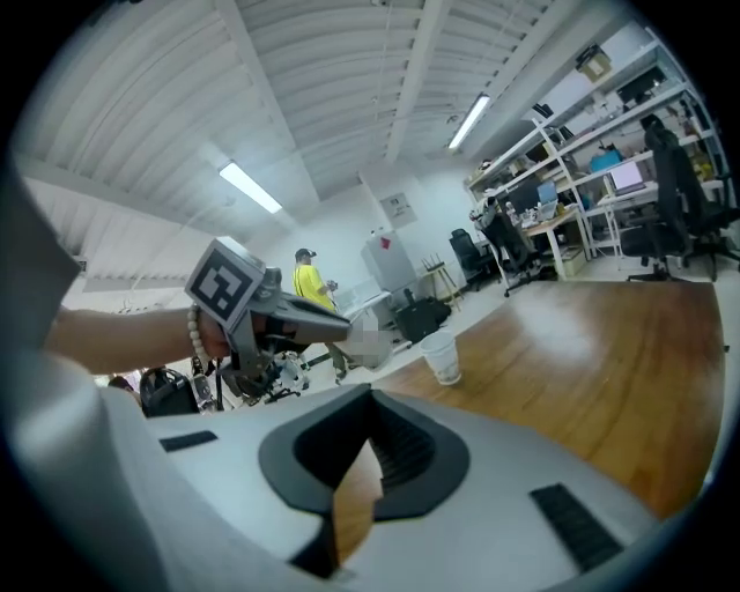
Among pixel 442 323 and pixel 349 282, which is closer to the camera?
pixel 442 323

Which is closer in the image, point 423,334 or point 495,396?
point 495,396

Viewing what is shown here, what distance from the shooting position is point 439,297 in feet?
9.165

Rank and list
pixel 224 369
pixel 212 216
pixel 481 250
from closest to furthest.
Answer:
1. pixel 224 369
2. pixel 212 216
3. pixel 481 250

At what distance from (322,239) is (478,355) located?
10.054 feet

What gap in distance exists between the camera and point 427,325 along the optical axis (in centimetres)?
215.7

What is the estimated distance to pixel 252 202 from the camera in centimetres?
234.2

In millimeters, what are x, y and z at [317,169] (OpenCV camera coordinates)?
(-812, -1981, 2369)

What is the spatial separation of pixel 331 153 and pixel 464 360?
2.981m

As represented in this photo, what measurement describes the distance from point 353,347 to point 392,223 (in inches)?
117.12

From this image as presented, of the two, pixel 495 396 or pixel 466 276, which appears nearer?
pixel 495 396

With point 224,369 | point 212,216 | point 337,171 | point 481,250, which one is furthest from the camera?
point 481,250

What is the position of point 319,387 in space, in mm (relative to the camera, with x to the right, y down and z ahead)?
(-686, 1315, 2233)

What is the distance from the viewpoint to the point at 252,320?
6.23 inches

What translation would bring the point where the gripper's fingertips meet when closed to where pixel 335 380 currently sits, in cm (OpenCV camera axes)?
(-43.5, 111.9, 208.9)

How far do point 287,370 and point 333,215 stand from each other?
2.735 meters

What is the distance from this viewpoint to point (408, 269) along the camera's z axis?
2.548 m

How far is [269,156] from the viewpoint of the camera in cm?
167.4

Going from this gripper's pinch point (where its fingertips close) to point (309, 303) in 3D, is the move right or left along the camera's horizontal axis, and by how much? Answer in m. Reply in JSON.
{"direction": "left", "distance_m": 0.080}

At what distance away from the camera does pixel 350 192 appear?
3001mm

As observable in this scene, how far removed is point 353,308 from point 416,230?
1.796m

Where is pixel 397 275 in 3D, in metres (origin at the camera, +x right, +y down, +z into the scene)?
(0.414, -0.269, 2.509)

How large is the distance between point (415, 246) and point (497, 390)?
2.906 meters

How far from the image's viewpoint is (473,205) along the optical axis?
3106 millimetres

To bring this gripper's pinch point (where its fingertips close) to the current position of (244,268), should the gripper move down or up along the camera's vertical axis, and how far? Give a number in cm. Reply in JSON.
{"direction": "up", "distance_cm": 7.7}

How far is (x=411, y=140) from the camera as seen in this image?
98.95 inches

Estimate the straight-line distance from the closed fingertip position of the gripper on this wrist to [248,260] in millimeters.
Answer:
149
